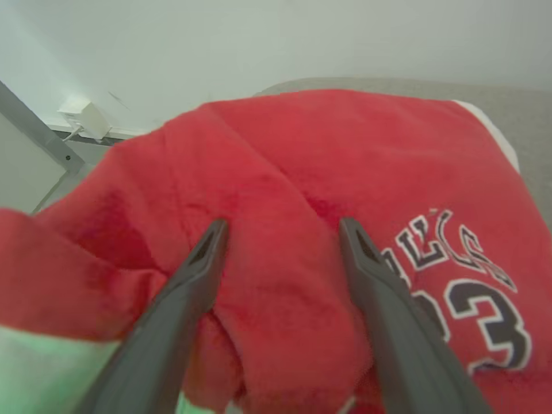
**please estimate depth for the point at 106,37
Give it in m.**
Maybe 0.492 metres.

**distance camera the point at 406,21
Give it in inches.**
13.5 inches from the camera.

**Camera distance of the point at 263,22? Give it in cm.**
The camera is 39.7 centimetres from the point at 263,22.

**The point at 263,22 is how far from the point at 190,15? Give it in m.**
approx 0.114 metres

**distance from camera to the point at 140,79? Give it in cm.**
54.5 centimetres, roughly.

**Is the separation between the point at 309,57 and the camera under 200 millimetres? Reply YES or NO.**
NO

